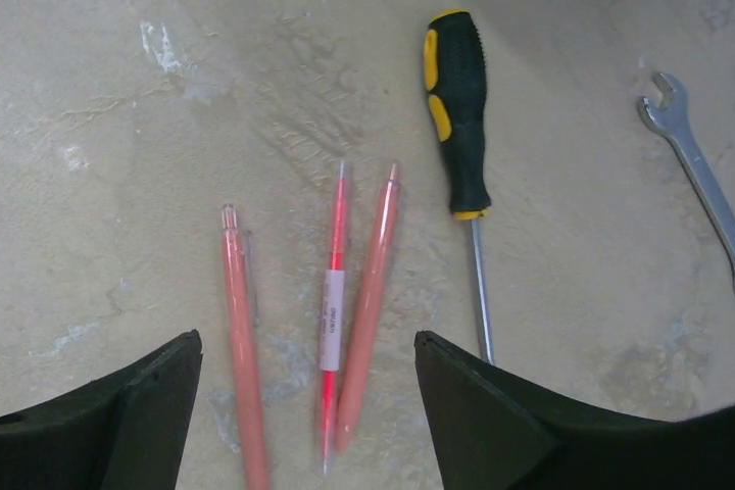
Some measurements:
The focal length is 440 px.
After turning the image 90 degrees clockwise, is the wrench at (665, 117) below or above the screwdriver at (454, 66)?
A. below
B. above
A
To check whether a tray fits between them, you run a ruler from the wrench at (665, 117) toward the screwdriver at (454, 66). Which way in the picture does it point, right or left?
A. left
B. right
A
